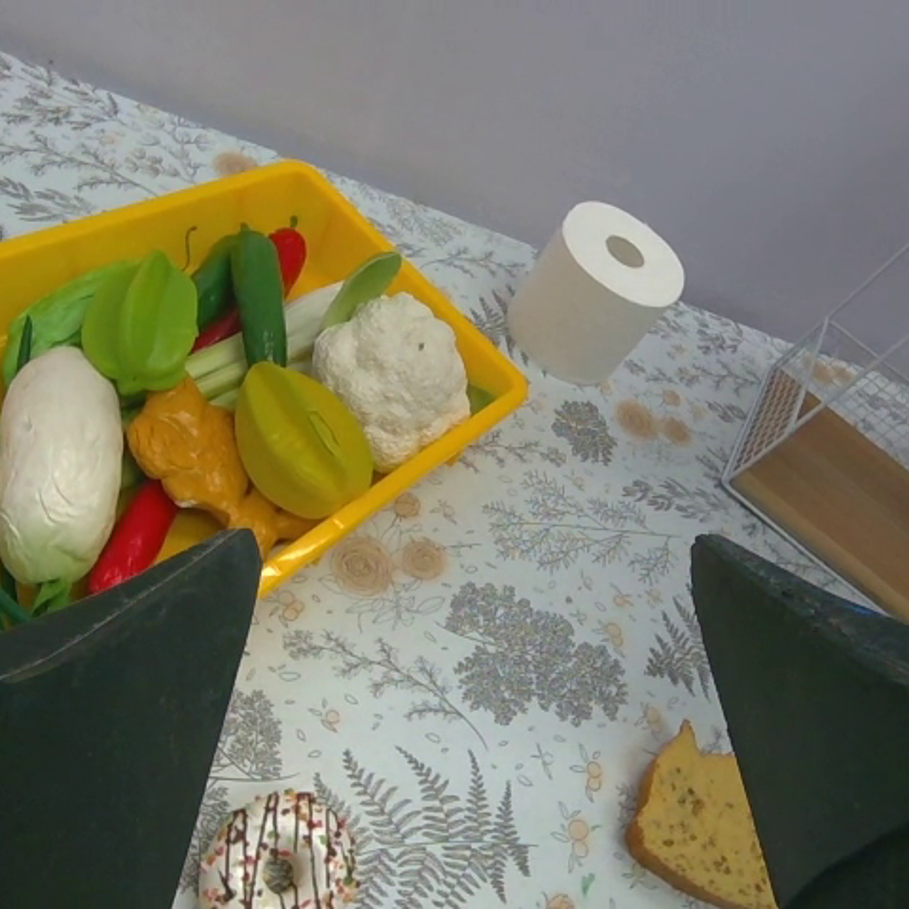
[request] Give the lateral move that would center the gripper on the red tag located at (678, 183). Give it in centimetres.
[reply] no red tag visible
[request] Give a pixel on the doughnut, and its distance along the optical axis in centimetres.
[reply] (277, 862), 33.3 cm
[request] Can the camera see the cauliflower right now? Reply YES or NO.
[reply] YES
[request] Determine the axial distance between the fingertips and the bread slice. Give it in centimetres. Just the number.
[reply] 3.1
